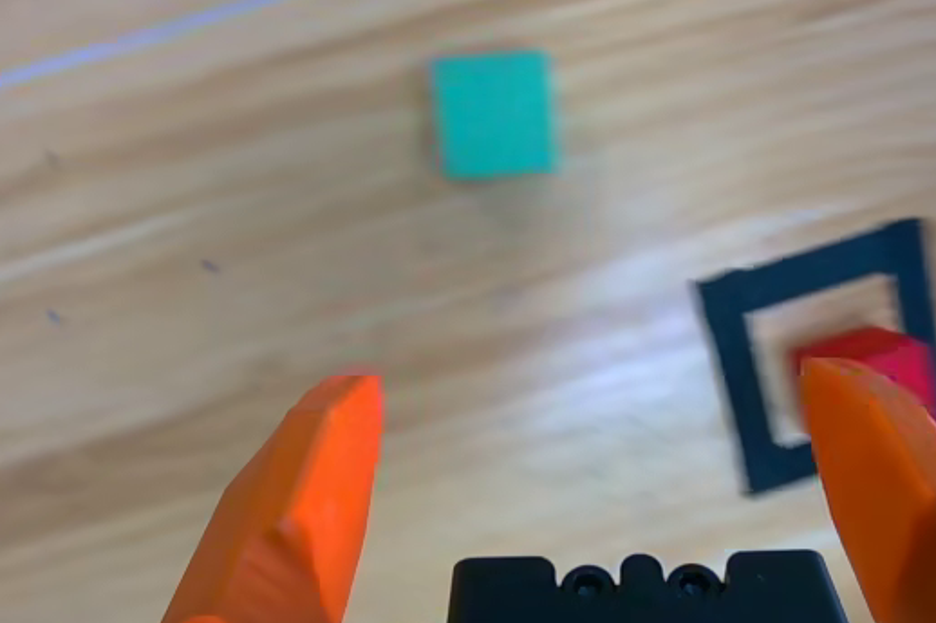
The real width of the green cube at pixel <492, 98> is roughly 40 mm.
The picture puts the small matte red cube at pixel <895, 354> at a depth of 272 mm.
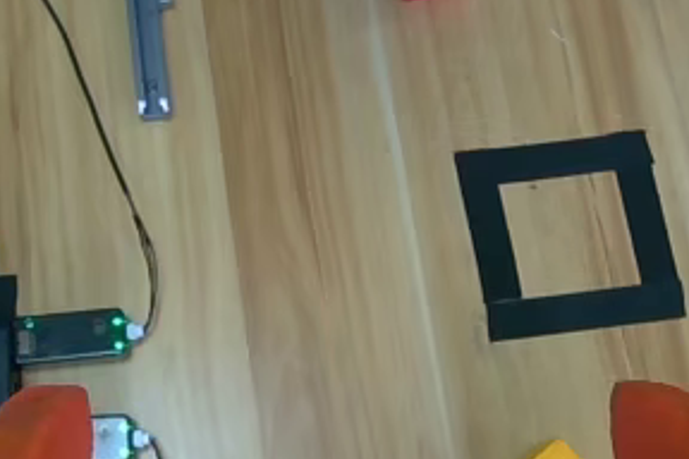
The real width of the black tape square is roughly 100 mm.
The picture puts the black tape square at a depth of 490 mm.
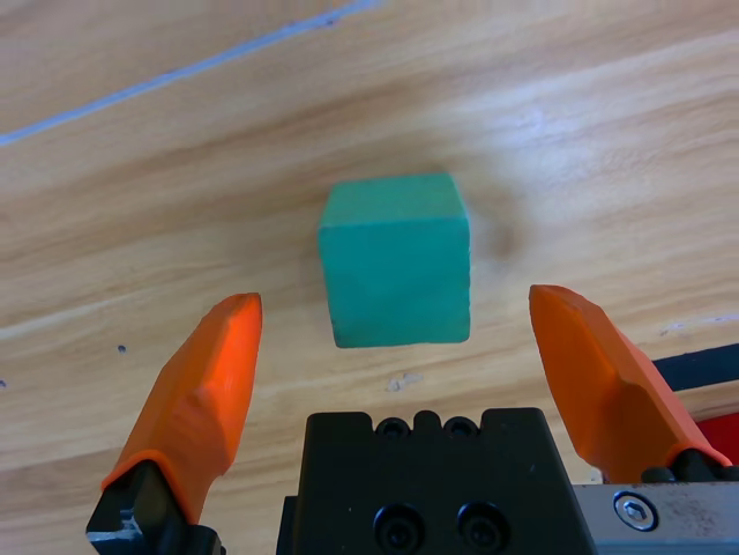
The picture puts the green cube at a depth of 120 mm.
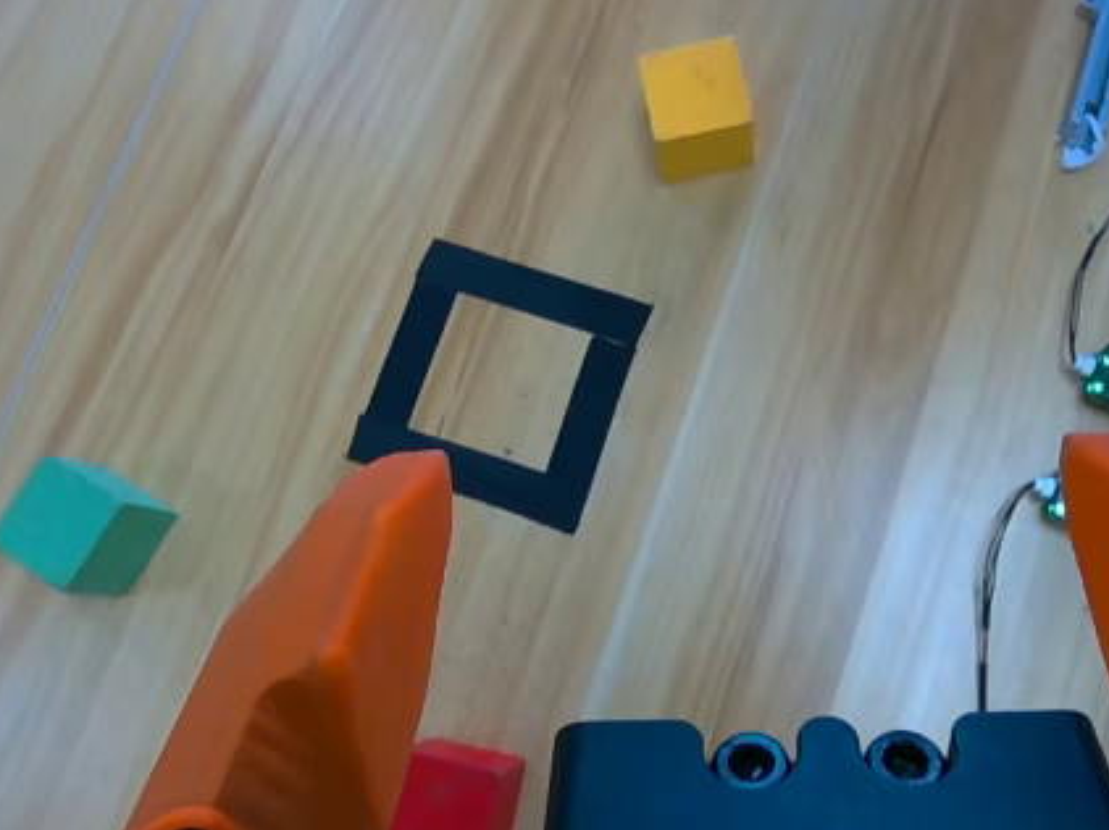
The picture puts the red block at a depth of 362 mm.
